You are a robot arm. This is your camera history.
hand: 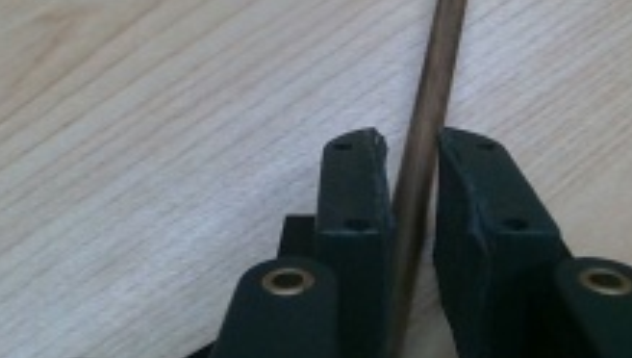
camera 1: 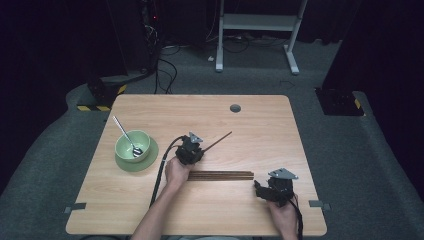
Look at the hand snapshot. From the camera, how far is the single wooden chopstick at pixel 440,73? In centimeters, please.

The camera is 12.3 centimeters from the single wooden chopstick at pixel 440,73.

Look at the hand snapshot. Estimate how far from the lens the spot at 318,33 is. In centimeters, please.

It's 12.8 centimeters away.

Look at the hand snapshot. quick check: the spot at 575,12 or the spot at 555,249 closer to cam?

The closer one is the spot at 555,249.

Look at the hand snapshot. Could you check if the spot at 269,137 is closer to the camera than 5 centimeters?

no

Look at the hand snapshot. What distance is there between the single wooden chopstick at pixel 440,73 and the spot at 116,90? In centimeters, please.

~6.4 centimeters

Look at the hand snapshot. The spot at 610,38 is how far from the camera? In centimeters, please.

About 12.4 centimeters.

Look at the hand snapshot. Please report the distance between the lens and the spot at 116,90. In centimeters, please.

About 12.6 centimeters.

